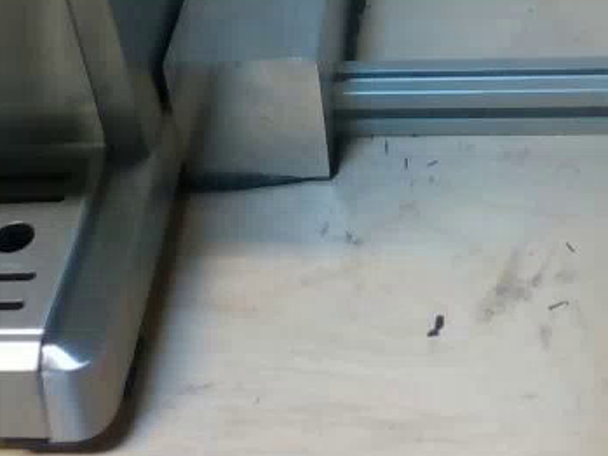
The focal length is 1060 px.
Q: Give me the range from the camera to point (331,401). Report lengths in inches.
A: 18.1 in
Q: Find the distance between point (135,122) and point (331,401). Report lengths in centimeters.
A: 15.9 cm
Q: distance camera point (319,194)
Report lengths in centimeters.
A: 55.2 cm
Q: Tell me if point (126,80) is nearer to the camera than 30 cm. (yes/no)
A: no
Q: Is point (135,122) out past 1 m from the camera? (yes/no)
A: no
